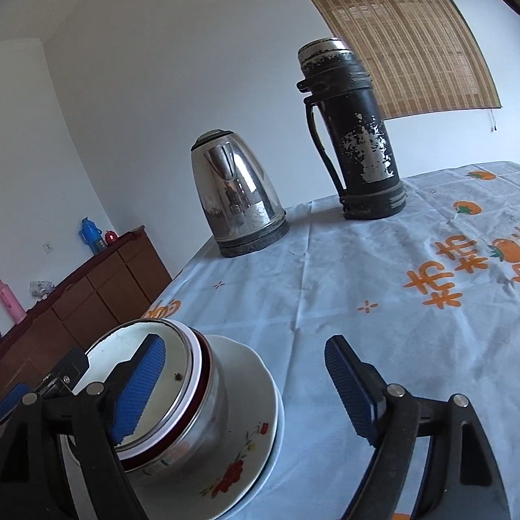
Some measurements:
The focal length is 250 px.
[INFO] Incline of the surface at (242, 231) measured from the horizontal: 70°
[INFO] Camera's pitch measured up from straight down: 67°
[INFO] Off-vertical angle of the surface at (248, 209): 7°
